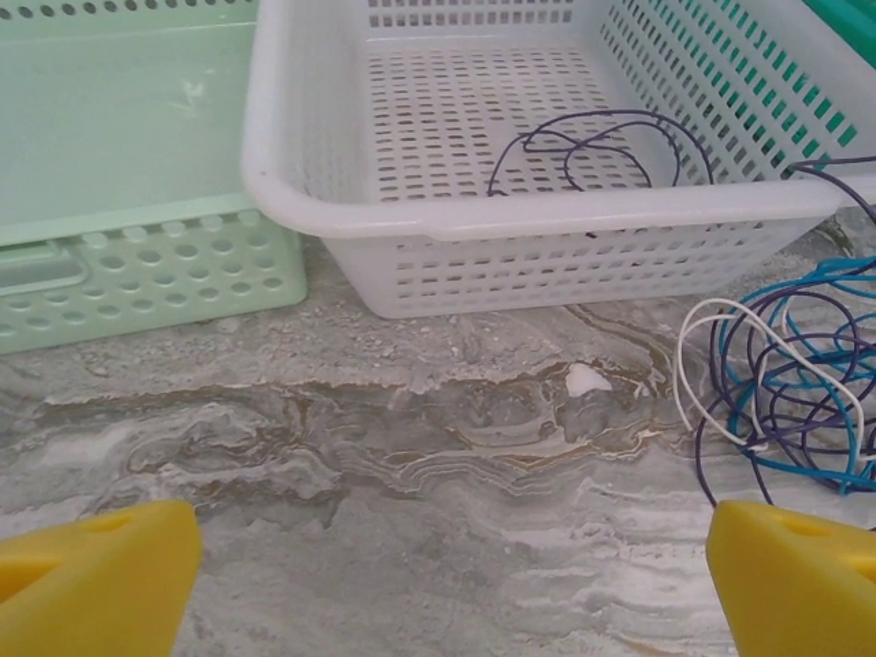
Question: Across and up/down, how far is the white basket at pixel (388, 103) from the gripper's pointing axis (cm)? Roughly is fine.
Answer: left: 5 cm / up: 5 cm

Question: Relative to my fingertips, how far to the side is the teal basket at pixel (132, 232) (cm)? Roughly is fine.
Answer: left: 12 cm

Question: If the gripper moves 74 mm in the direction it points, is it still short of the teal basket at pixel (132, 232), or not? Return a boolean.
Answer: true

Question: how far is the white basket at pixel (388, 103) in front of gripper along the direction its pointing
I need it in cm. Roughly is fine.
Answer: 34 cm

